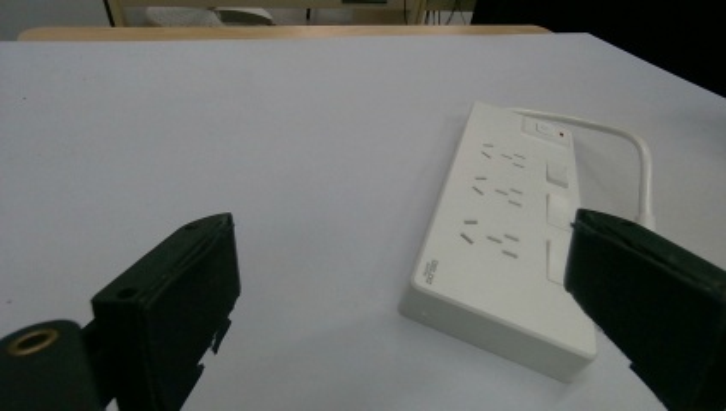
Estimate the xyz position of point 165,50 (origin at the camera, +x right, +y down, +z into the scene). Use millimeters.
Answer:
(-184, -145, 344)

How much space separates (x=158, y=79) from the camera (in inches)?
11.97

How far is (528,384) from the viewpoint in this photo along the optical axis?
0.165 meters

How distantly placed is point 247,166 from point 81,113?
0.126 meters

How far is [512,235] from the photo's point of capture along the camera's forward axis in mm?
201

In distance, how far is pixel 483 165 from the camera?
0.246 meters

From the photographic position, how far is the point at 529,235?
0.203 meters

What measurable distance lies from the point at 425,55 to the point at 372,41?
2.61 inches

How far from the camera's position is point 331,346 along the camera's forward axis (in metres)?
0.164

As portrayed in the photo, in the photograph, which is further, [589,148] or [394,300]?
[589,148]

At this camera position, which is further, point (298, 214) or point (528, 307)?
point (298, 214)

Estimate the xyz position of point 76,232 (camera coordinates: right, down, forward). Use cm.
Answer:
(-14.5, 1.3, 18.6)

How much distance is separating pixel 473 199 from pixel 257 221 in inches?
4.92

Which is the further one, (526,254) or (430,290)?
(526,254)

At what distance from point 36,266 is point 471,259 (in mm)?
204

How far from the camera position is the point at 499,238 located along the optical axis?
19.7 centimetres

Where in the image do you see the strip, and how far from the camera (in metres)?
[504,223], 0.207 metres

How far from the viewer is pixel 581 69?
0.496m
